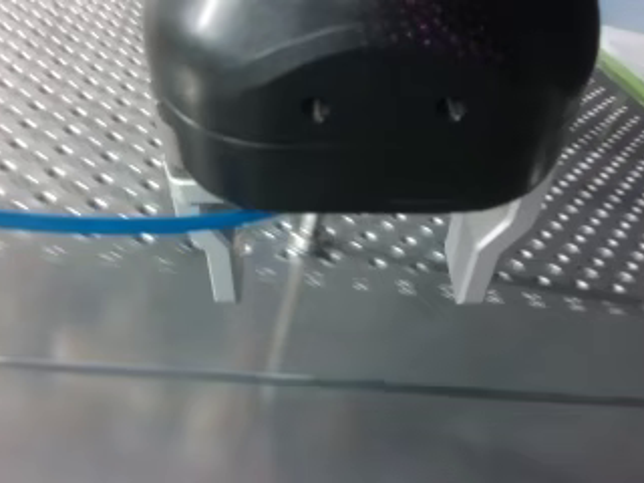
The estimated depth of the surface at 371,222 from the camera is 0.293 m.
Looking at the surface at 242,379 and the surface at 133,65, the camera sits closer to the surface at 242,379.
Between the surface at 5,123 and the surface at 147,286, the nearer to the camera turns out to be the surface at 147,286.
